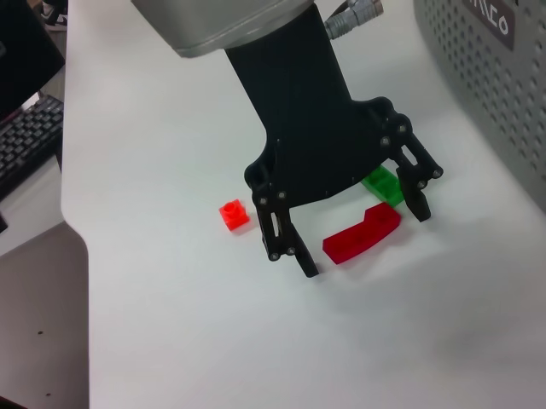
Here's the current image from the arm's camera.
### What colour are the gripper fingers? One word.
Black

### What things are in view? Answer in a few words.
Black gripper, red and green blocks, white table, keyboard, grey perforated basket

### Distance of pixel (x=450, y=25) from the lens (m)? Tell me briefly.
About 0.32 m.

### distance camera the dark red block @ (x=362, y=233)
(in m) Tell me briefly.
It's 0.31 m away.

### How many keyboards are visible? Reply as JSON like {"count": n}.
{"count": 1}

